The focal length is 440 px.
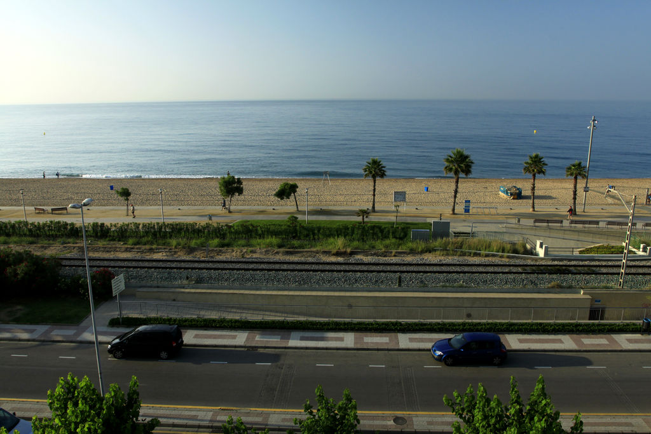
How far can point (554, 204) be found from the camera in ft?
162

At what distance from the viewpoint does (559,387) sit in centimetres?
1477

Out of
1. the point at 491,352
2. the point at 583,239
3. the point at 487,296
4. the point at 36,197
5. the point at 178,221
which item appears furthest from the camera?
the point at 36,197

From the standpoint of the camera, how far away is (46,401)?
14117 millimetres

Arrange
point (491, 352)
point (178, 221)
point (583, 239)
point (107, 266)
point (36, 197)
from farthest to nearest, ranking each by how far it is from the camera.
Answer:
1. point (36, 197)
2. point (178, 221)
3. point (583, 239)
4. point (107, 266)
5. point (491, 352)

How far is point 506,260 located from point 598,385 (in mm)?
14089

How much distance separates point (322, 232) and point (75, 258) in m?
16.5

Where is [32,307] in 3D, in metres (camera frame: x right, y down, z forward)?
(-13.96, 4.29, 20.86)

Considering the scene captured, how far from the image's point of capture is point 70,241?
106ft

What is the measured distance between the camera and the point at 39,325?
19.2m

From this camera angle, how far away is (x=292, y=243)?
30938 millimetres

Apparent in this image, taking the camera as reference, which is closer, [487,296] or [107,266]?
[487,296]

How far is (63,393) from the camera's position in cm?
878

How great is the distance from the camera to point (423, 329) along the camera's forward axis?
18.7 metres

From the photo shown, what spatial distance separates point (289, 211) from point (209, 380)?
95.5ft

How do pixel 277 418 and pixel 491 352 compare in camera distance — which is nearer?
pixel 277 418

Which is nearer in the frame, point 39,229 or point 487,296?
point 487,296

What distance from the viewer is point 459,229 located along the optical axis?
1394 inches

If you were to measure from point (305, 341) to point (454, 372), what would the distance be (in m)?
5.85

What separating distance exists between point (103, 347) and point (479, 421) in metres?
15.1

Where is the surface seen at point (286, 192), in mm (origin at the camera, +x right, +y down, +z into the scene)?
(-3792, -2405, 42531)

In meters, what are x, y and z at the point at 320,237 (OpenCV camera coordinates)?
(-0.40, 1.49, 32.09)

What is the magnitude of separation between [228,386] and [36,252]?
22.2 m
